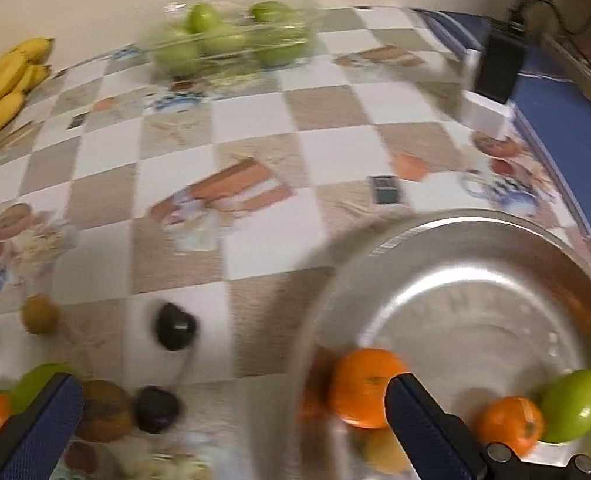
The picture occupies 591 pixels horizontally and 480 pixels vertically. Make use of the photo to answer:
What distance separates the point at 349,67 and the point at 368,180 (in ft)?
0.521

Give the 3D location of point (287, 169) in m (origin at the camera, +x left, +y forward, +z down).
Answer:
(0.005, 0.268, -0.053)

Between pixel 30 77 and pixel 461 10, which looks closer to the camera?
pixel 30 77

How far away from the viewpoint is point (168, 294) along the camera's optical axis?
21.7 cm

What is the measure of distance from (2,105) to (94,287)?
1.108 ft

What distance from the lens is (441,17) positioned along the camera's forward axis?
0.416m

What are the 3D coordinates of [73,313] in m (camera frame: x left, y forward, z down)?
(0.152, 0.209, 0.049)

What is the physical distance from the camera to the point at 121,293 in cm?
21.7

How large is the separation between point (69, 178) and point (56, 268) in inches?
3.80

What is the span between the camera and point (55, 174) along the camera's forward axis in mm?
281

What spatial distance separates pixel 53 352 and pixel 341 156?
0.839 ft

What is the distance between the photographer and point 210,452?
166 millimetres

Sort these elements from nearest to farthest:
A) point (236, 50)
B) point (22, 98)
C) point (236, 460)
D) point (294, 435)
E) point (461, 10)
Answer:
point (294, 435), point (236, 460), point (236, 50), point (22, 98), point (461, 10)

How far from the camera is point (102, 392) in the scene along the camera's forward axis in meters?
0.182

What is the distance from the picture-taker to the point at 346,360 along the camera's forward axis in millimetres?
170

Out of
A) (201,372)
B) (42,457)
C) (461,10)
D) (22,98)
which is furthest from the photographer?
(461,10)

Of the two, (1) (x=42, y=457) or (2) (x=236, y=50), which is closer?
(1) (x=42, y=457)

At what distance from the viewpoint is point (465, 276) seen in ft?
0.701

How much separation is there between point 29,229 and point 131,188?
104mm

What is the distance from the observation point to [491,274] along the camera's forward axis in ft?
0.700

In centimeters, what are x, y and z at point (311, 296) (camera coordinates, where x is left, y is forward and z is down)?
(-1.0, 21.5, 3.3)

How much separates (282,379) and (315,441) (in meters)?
0.043

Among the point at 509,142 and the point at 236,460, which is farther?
the point at 509,142
